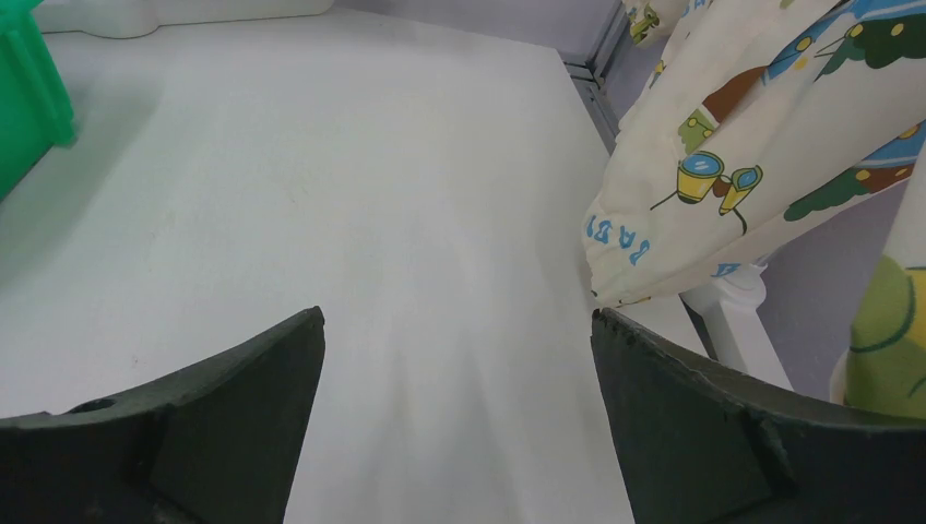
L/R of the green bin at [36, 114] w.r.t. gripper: Left.
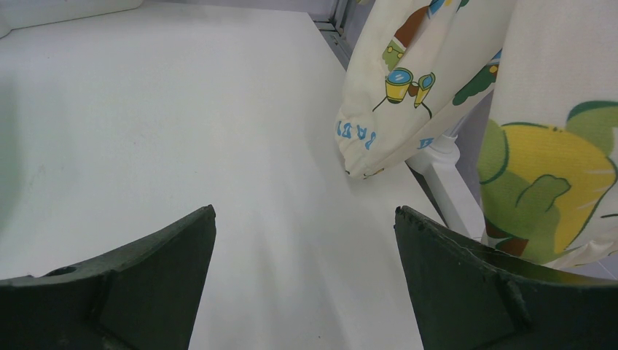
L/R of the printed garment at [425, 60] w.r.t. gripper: Right.
